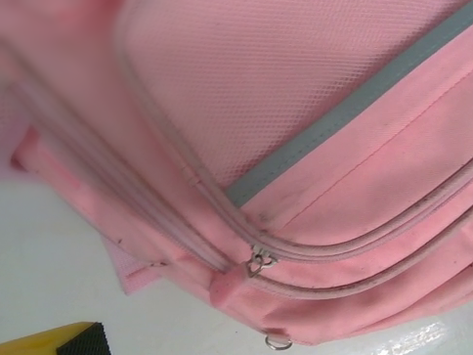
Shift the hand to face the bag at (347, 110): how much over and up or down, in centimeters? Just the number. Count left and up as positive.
-2.2, 3.5
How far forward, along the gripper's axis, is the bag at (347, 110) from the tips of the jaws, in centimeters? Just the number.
9.2
